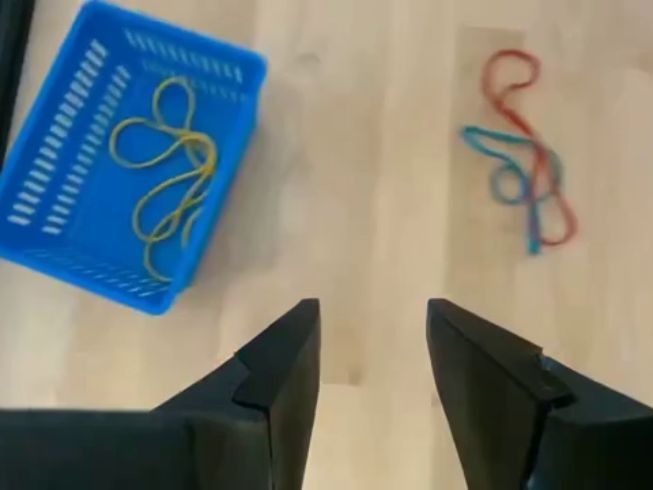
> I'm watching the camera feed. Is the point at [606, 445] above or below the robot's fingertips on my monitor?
Below
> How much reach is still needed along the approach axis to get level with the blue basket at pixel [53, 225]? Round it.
16 centimetres
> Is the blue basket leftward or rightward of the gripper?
Left
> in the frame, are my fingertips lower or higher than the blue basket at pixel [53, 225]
Lower
